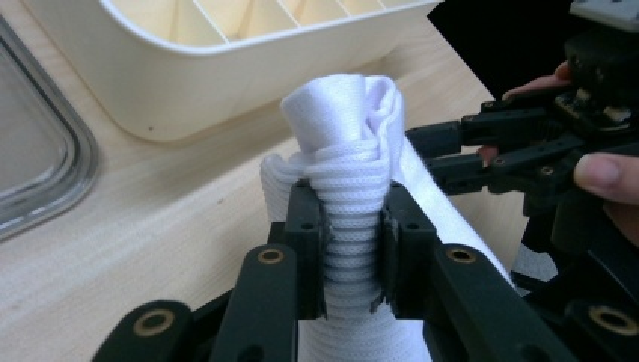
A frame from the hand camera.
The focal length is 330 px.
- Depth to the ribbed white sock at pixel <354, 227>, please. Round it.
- about 9 centimeters
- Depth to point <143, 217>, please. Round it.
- about 16 centimeters
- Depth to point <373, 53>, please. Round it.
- about 29 centimeters
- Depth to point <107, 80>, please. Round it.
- about 15 centimeters
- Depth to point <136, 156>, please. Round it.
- about 17 centimeters
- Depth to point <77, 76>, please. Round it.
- about 17 centimeters
